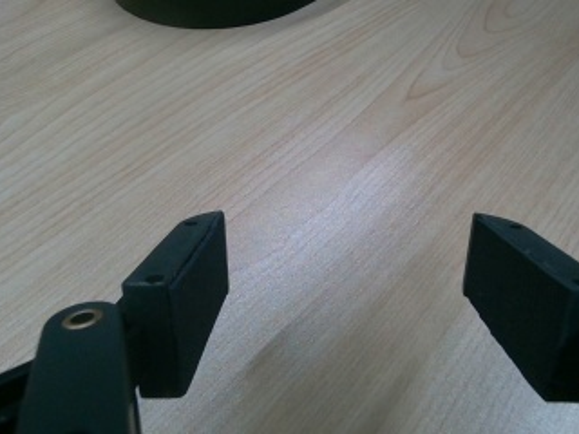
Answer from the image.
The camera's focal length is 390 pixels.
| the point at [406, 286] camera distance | 129 mm |
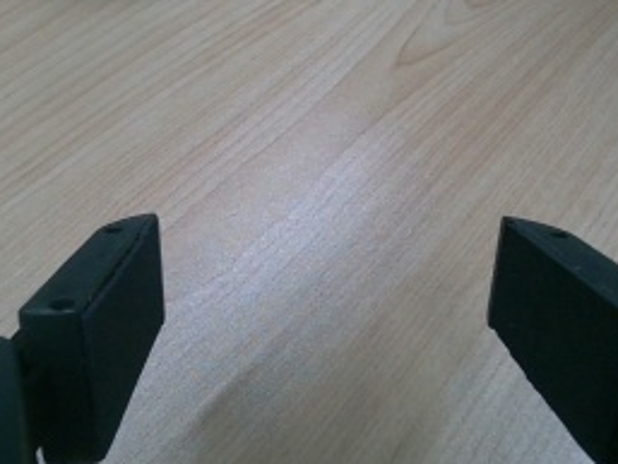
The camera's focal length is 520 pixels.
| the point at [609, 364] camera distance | 72 mm |
